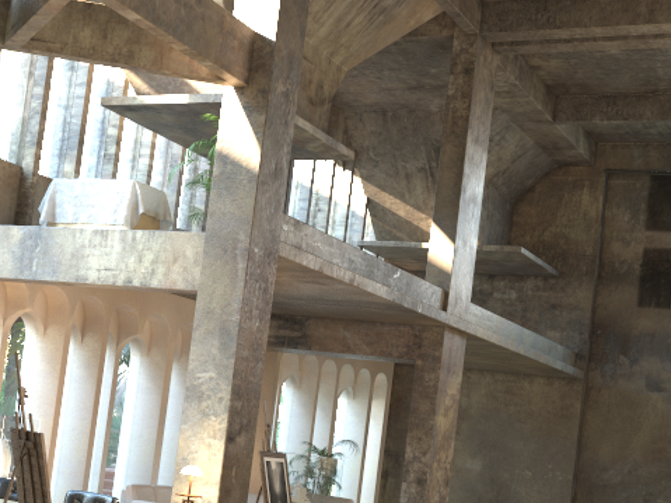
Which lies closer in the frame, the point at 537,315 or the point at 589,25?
the point at 589,25

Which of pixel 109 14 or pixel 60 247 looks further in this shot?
pixel 60 247

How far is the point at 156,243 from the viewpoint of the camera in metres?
15.0

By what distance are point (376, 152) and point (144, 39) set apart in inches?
537

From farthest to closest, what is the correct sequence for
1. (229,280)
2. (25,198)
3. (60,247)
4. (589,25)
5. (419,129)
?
(419,129), (589,25), (25,198), (60,247), (229,280)

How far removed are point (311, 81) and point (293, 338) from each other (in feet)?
15.5

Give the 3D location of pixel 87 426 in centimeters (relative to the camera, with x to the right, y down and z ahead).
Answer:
(-380, 269, 1855)

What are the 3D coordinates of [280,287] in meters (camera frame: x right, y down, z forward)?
(-0.80, 0.53, 17.93)

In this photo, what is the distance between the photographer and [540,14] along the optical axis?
2104 centimetres

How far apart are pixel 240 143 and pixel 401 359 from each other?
7.73 meters

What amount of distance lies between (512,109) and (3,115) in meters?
16.7

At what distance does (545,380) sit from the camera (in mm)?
29137

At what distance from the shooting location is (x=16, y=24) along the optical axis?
13332 millimetres

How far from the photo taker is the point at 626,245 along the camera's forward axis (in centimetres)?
2934

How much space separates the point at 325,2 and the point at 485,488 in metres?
14.3

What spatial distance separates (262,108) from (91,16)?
2.21 metres

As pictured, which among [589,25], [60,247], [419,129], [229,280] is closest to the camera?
[229,280]

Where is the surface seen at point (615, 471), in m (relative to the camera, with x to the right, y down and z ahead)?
(6.29, 4.99, 28.44)

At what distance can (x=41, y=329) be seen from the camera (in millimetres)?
18001

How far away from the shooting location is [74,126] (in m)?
18.4

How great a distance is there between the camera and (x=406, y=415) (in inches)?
1193

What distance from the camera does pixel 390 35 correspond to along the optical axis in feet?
68.5

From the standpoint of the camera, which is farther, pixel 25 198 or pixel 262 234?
pixel 25 198
